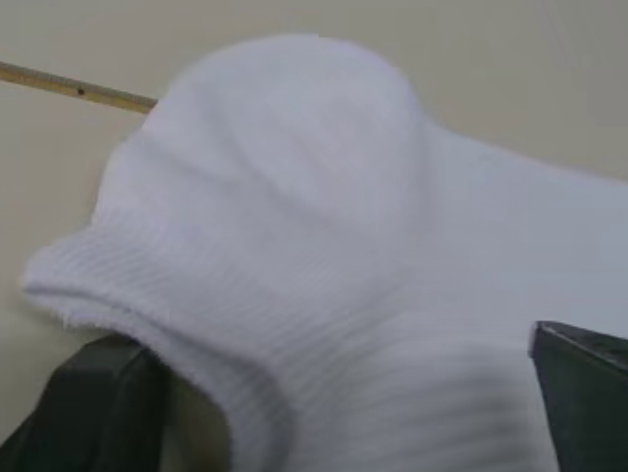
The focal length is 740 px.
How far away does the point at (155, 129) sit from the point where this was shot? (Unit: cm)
11.7
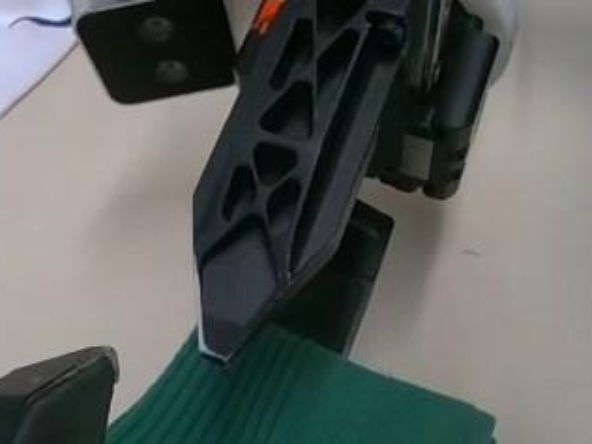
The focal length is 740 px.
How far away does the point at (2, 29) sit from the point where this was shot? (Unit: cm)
37.6
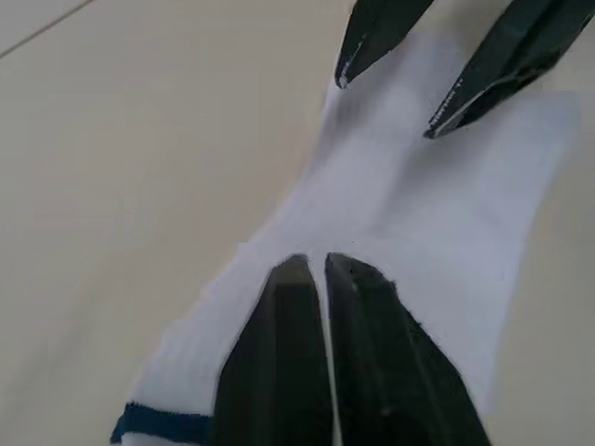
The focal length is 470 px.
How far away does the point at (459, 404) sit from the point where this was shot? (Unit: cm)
6.2
